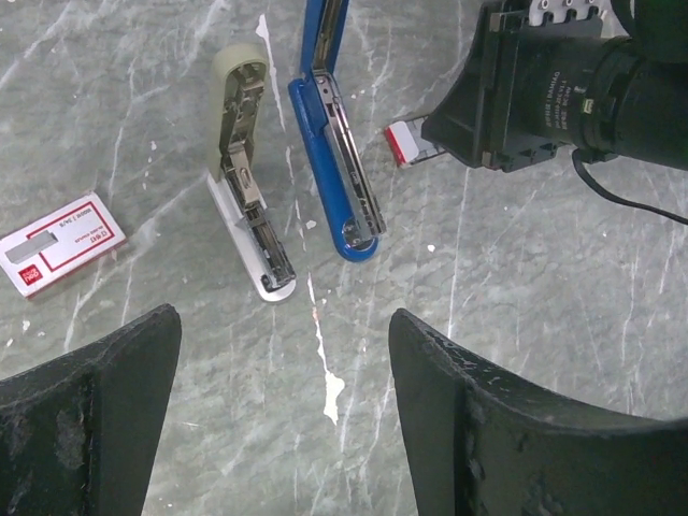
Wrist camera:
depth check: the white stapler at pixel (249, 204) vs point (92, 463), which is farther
white stapler at pixel (249, 204)
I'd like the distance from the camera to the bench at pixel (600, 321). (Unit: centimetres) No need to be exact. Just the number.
49
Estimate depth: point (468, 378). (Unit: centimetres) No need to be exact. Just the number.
9
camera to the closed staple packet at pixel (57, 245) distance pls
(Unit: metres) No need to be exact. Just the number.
0.27
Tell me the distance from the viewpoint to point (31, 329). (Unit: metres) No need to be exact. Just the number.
0.27
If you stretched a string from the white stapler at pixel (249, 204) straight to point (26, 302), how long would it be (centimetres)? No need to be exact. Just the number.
15
